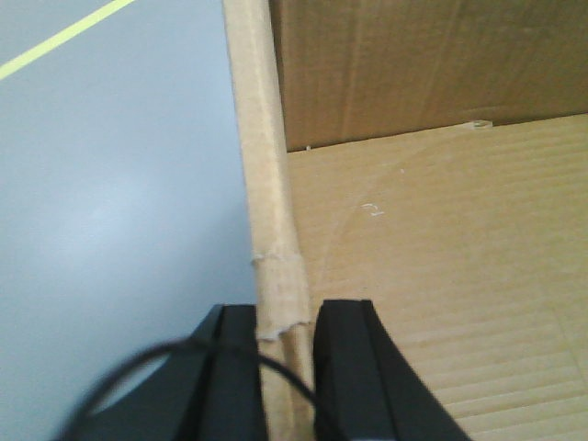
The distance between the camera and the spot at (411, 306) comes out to 11.0 inches.
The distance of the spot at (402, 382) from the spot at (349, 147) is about 10.4 inches.
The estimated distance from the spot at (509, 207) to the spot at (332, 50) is 6.6 inches.
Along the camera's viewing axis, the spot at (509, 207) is 12.3 inches out.
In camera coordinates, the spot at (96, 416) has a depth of 2.8 inches.
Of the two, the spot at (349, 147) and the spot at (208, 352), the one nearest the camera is the spot at (208, 352).
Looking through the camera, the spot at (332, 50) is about 9.9 inches away.
